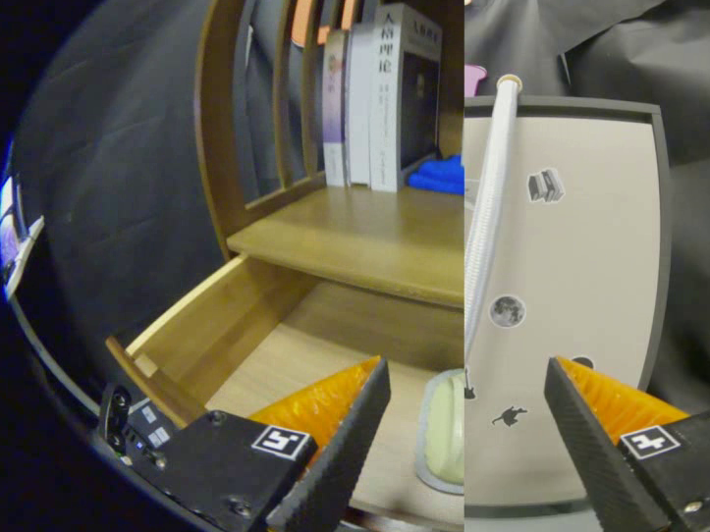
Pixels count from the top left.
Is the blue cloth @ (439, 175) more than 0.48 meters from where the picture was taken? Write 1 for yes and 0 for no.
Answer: 0
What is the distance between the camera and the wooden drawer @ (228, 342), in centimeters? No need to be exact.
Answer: Approximately 30 centimeters
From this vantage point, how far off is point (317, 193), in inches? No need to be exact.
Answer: Approximately 15 inches
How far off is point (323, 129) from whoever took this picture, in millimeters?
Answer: Approximately 369 millimeters
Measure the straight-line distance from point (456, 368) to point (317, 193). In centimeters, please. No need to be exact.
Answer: Approximately 28 centimeters
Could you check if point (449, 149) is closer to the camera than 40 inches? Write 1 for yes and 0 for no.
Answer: 1
